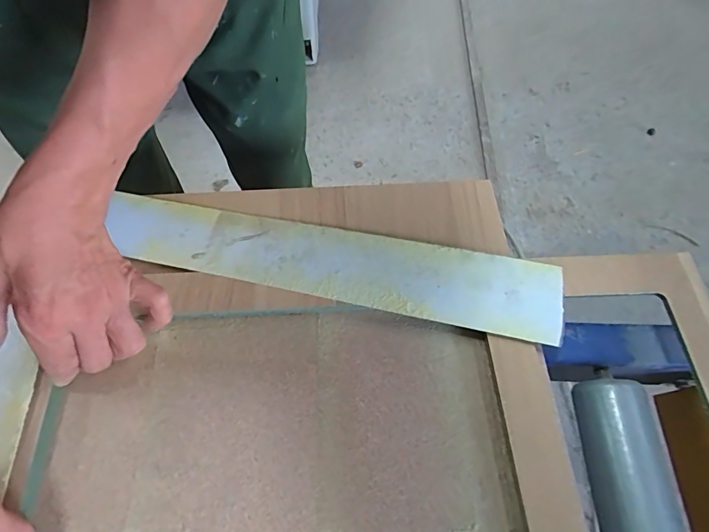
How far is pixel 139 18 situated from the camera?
251mm

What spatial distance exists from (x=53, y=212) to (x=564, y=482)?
16.16 inches

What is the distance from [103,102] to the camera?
259 mm

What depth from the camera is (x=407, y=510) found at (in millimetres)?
304

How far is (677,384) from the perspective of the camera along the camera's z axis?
0.430 metres

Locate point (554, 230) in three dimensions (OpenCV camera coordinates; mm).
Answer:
(520, -91, 1086)

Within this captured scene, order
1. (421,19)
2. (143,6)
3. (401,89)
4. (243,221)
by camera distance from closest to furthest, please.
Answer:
1. (143,6)
2. (243,221)
3. (401,89)
4. (421,19)

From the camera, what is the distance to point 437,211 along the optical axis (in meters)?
0.410

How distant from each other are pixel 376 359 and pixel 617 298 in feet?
0.724

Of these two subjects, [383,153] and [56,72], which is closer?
[56,72]

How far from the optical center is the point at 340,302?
35.8 centimetres

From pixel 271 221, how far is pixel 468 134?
1.077m

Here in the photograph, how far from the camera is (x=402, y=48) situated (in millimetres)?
1514

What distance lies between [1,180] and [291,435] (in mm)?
1460

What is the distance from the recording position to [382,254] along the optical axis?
37.7 centimetres

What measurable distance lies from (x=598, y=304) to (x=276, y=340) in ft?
0.958

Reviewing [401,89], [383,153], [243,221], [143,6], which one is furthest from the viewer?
[401,89]

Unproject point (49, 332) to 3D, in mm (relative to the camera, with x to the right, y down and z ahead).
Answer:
(-206, 45, 270)

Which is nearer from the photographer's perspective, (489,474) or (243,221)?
(489,474)

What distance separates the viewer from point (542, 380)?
339 mm

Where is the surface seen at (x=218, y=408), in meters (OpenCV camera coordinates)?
(-0.112, 0.117, 0.333)

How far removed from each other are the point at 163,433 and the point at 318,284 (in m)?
0.173

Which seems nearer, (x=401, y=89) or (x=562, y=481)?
(x=562, y=481)
